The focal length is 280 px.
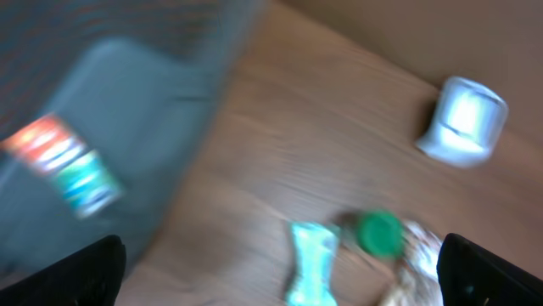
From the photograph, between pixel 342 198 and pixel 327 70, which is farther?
pixel 327 70

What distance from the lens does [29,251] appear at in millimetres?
364

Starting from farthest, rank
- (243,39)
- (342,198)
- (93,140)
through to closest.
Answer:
(243,39), (342,198), (93,140)

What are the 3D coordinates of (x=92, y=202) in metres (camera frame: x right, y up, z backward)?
(-0.258, -0.070, -0.392)

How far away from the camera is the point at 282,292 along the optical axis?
42.9 centimetres

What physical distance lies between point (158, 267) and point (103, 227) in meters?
0.097

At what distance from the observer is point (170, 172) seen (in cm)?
41.7

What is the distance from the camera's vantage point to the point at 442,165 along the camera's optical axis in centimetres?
52.7

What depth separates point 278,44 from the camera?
0.536 m

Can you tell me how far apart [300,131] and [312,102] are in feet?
0.207

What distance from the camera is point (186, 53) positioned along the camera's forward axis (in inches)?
16.95

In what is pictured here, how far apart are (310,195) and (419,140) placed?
24.8 cm

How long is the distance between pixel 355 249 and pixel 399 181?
15.1 centimetres

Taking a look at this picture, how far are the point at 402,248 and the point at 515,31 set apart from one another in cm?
37.7

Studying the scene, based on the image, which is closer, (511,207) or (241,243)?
(241,243)

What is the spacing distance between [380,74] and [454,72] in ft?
0.446

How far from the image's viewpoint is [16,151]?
0.383m

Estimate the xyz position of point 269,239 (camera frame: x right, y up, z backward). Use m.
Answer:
(-0.006, -0.137, -0.445)

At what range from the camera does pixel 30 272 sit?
35.0 centimetres

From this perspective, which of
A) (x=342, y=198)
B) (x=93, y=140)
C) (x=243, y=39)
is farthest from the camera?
(x=243, y=39)

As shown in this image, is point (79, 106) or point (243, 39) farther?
point (243, 39)

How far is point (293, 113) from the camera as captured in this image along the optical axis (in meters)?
0.505

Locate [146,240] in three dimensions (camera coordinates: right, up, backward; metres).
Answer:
(-0.182, -0.125, -0.394)
